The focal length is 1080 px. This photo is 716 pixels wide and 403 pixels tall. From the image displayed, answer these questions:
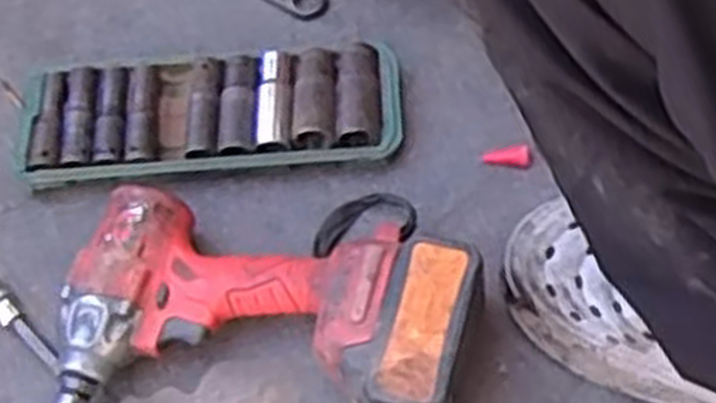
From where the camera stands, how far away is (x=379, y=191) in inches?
29.41

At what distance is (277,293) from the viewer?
0.677 m

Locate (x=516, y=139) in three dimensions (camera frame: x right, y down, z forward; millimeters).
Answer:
(113, -44, 765)

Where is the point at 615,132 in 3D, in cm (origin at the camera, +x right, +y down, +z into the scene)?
(9.0, -2.4, 37.5)

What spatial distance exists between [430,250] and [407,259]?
0.050 feet

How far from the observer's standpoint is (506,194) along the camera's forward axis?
0.741 metres

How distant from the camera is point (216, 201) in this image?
0.755 meters

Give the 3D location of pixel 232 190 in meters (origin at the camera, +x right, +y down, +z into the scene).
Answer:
(-0.088, -0.008, 0.756)

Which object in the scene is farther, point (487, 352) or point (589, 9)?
point (487, 352)

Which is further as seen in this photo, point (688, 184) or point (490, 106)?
point (490, 106)

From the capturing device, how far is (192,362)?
709 mm

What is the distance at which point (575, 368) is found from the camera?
0.671 meters

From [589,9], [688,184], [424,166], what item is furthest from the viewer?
[424,166]

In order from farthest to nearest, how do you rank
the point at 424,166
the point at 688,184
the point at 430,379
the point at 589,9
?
the point at 424,166
the point at 430,379
the point at 688,184
the point at 589,9

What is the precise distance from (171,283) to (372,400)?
15.3cm

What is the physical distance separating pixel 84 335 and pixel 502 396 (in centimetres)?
26.1

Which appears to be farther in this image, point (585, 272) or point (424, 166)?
point (424, 166)

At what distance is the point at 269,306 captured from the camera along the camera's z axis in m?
0.679

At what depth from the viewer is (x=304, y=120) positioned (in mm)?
738

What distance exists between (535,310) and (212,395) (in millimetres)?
213

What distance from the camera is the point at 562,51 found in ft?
1.149

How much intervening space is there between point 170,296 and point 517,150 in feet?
0.839

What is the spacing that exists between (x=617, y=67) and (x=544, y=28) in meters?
0.027
